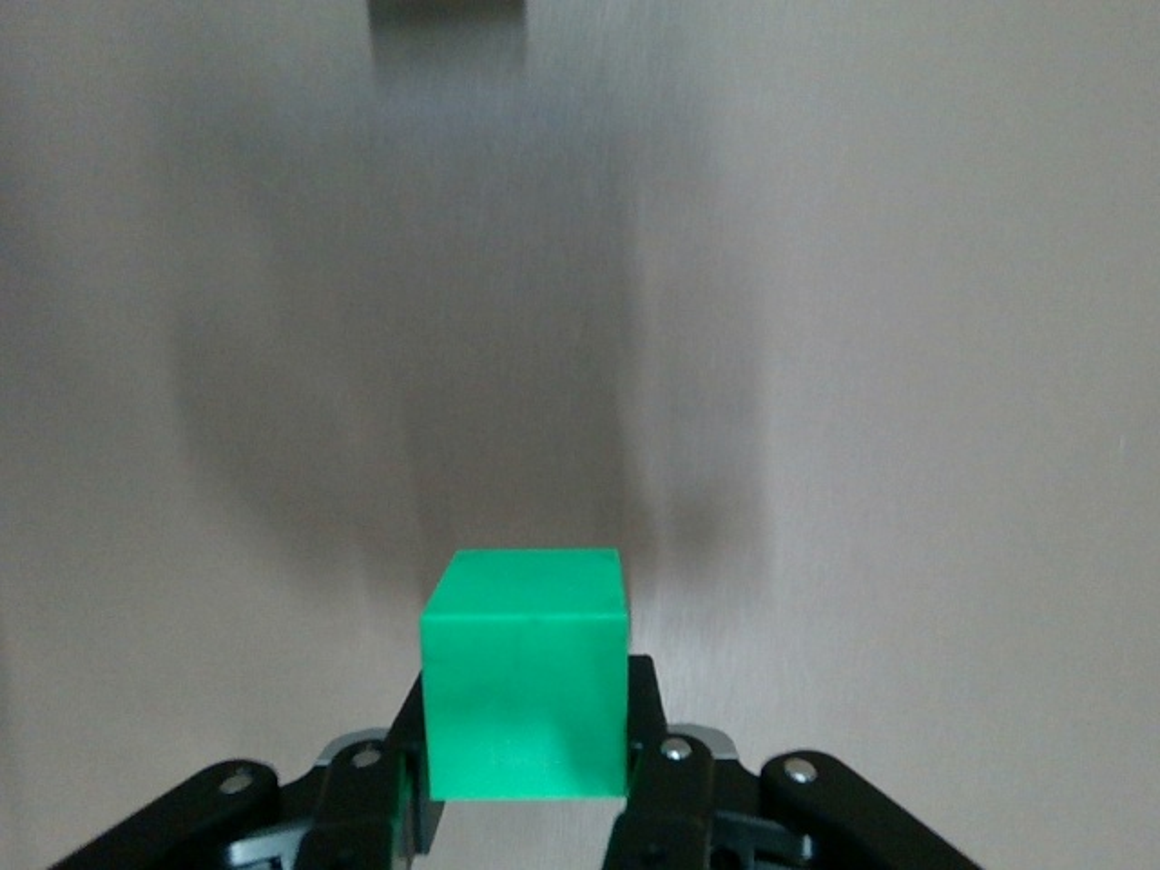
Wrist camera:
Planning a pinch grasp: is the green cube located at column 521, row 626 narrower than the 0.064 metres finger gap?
Yes.

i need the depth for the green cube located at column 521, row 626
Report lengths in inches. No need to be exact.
Maybe 5 inches.

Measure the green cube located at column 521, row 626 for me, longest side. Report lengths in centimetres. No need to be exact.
It measures roughly 5 centimetres.

